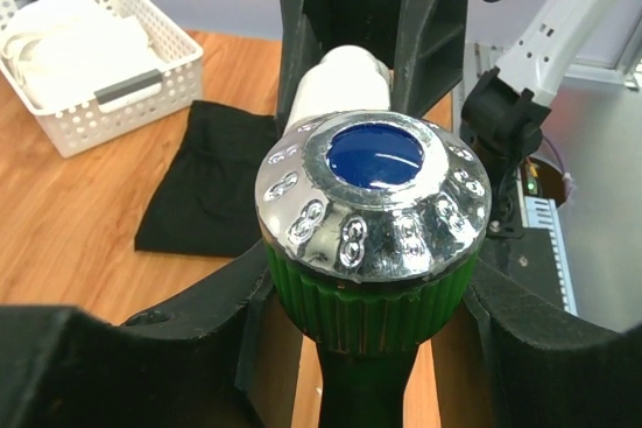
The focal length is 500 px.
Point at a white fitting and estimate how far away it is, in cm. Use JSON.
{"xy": [344, 85], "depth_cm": 16.8}
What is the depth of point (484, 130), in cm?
55.4
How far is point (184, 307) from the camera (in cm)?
7.9
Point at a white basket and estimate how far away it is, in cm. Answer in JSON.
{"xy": [155, 92], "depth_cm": 62.8}
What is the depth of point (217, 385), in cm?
6.1
